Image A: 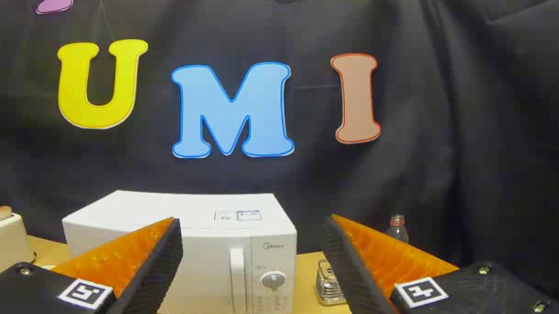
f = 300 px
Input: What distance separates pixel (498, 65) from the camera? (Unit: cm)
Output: It's 63.4 cm away.
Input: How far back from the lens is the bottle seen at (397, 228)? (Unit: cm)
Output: It's about 53.3 cm away.
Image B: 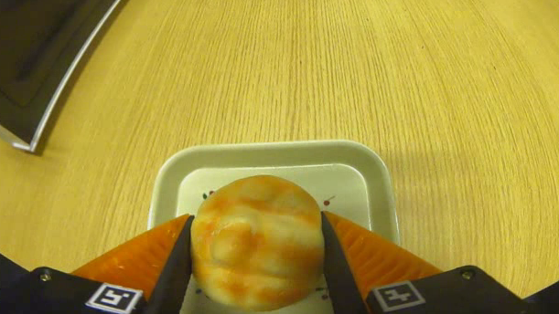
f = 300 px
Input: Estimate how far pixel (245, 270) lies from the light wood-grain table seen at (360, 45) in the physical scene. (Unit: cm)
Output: My estimate is 23.0 cm.
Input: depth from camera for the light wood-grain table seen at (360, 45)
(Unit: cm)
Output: Roughly 24.8 cm.
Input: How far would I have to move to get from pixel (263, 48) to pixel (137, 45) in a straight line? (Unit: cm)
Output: Roughly 14.1 cm in a straight line.
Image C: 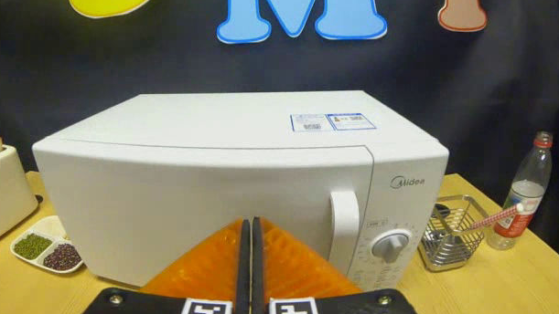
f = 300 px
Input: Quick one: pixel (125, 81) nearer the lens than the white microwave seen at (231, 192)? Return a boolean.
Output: false
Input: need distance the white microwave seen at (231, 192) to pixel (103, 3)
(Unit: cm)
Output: 61.4 cm or so.
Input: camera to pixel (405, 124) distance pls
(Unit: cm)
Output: 28.9 cm or so.
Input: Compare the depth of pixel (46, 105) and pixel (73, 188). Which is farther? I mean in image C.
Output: It's pixel (46, 105).
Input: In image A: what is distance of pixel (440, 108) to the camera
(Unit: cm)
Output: It's about 81.5 cm away.
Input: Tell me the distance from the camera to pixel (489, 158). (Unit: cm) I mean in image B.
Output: That's 19.4 cm.
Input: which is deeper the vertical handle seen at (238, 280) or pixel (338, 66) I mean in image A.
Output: Pixel (338, 66).
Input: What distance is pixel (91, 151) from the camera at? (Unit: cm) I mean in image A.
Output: Around 76.1 cm.
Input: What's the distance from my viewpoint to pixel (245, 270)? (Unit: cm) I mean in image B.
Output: Maybe 11.5 cm.
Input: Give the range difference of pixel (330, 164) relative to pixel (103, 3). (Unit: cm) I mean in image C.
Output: Around -28.1 cm, I think.
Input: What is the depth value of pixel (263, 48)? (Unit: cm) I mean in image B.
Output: The camera is 25.2 cm from pixel (263, 48).
